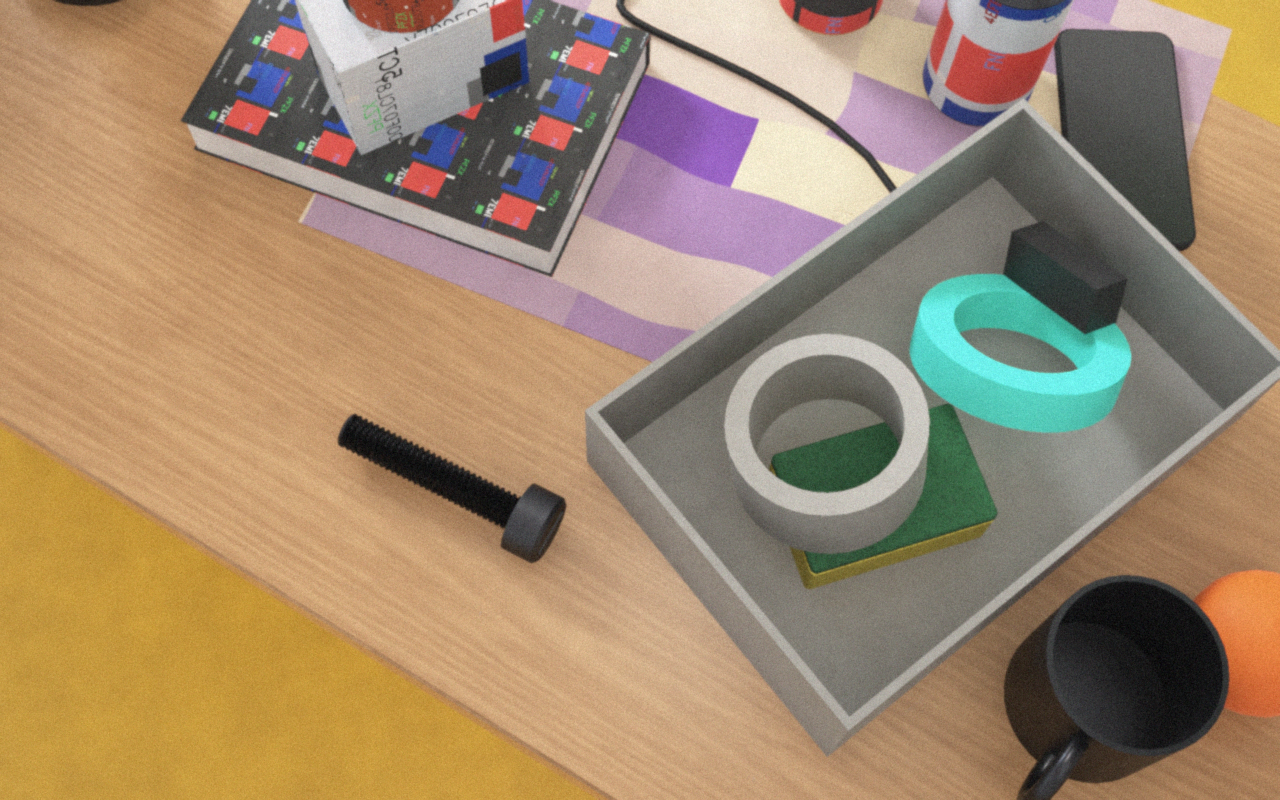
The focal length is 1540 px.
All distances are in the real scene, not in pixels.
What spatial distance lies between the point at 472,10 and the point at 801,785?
17.07 inches

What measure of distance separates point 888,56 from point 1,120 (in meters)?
0.531

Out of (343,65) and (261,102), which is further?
(261,102)

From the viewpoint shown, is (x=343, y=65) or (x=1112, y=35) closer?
(x=343, y=65)

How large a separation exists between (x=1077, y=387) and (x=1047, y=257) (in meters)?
0.084

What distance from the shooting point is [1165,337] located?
0.853 metres

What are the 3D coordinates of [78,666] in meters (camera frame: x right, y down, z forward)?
(-0.531, 0.252, 1.454)

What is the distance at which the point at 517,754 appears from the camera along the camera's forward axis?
4.692 ft

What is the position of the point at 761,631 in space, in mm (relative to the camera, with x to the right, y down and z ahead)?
(58, 110, 733)

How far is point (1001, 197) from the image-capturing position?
0.897 metres

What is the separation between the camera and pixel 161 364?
0.852 m

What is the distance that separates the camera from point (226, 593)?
4.866 feet

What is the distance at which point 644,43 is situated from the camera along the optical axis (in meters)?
0.899

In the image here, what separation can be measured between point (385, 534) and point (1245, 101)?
1276 mm

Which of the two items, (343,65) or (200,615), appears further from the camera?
(200,615)

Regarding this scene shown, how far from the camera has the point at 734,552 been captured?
2.667ft

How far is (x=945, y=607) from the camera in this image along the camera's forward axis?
0.804 metres
